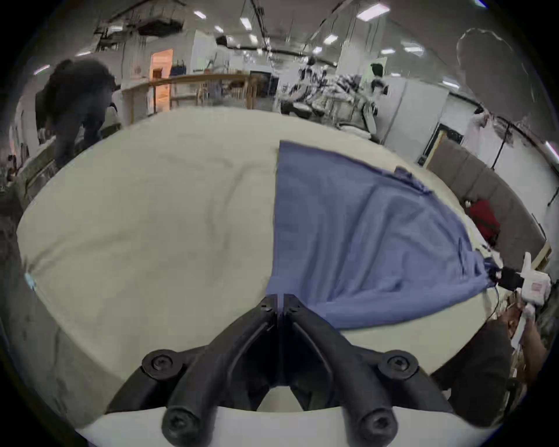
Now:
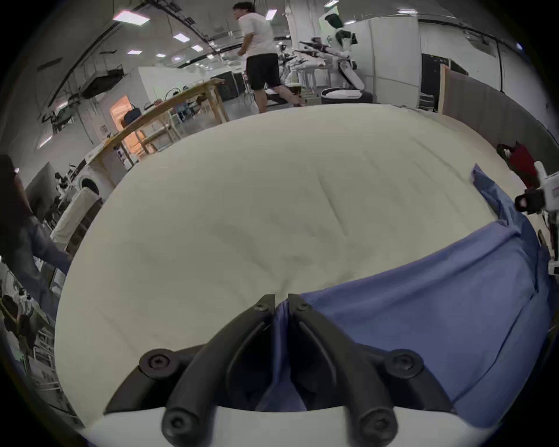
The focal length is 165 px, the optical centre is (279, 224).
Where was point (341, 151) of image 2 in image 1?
[335, 146]
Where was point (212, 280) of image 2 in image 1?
[258, 154]
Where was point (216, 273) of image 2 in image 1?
[261, 153]
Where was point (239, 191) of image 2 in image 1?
[275, 138]
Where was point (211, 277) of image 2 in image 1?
[258, 154]
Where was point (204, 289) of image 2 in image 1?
[253, 155]
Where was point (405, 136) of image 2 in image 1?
[381, 159]
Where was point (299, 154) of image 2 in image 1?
[312, 139]
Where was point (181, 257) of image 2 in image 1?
[238, 145]
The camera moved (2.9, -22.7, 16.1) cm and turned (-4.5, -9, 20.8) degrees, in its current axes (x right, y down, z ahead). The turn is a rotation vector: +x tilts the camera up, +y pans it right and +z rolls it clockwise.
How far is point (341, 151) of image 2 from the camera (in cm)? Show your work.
In image 1: (335, 146)
Lens distortion: too large to triangulate
Depth ≈ 30.7 cm
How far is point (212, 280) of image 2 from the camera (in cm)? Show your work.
In image 1: (258, 154)
Lens distortion: too large to triangulate
Depth ≈ 17.5 cm
